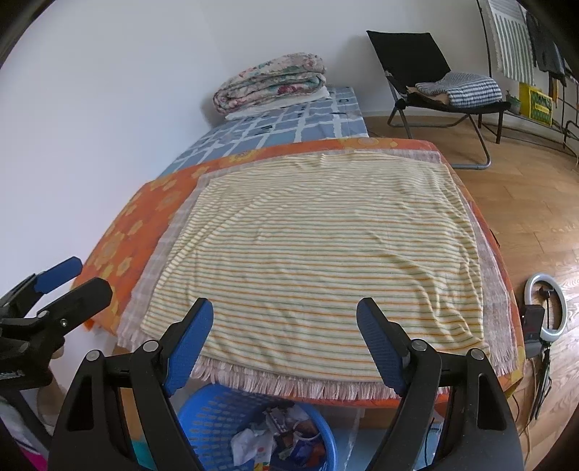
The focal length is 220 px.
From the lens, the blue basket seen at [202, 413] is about 27 centimetres away.
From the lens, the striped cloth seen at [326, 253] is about 31 centimetres away.
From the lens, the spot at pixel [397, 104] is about 88 centimetres away.
